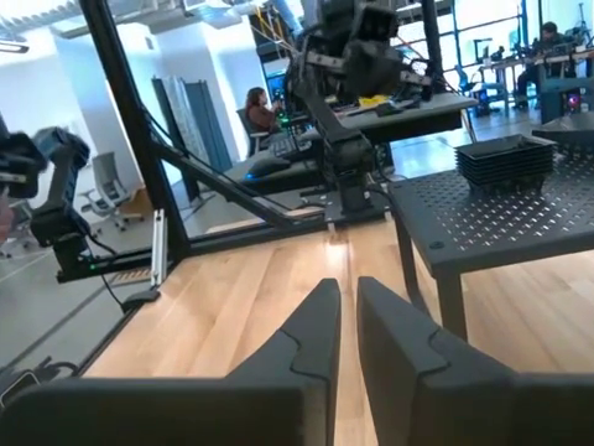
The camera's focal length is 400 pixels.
Prompt: does pixel (499, 73) sit further than 3 metres away from the lens
Response: yes

Prompt: Depth check: is pixel (241, 305) in front of pixel (14, 25) from the camera's point of view?
Response: yes

Prompt: What's the depth of pixel (473, 218) in this frame?
Response: around 0.297 metres

Prompt: camera to pixel (6, 65) distance pls
Response: around 3.947 metres

